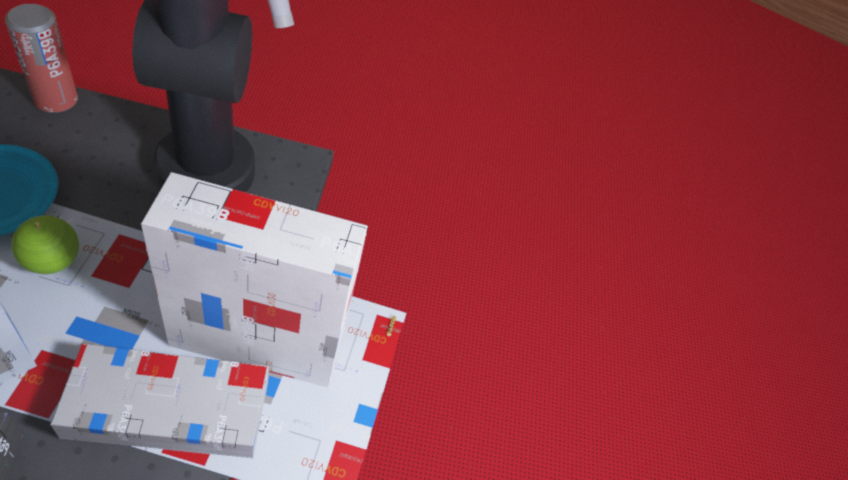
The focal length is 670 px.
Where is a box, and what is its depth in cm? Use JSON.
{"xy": [162, 401], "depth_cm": 65.0}
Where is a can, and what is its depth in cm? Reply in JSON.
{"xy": [42, 57], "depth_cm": 80.6}
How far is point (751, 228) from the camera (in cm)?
191.2
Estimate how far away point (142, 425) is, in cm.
63.3
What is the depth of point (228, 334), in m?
0.675
